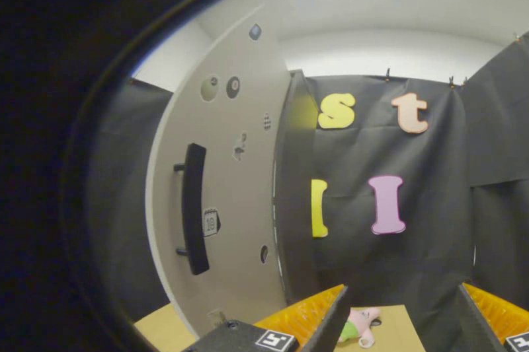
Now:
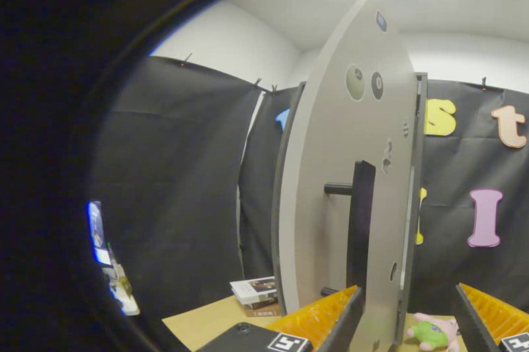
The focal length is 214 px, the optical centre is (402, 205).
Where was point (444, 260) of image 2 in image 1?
[351, 250]
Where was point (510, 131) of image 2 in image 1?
[409, 118]
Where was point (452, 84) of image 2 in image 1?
[355, 78]
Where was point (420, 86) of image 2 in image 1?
[293, 83]
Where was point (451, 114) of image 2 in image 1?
[351, 107]
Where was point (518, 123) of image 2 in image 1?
[419, 109]
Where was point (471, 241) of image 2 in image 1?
[375, 229]
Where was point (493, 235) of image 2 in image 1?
[397, 221]
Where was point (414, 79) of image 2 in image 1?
[287, 77]
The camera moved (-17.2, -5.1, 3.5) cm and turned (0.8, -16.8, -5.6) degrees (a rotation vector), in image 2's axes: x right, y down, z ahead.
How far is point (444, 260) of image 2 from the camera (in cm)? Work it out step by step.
Match in image 1: (351, 250)
Lens distortion: too large to triangulate
Depth by eye: about 100.4 cm
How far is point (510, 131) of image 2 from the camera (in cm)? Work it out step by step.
Match in image 1: (409, 118)
Lens distortion: too large to triangulate
Depth by eye: about 94.9 cm
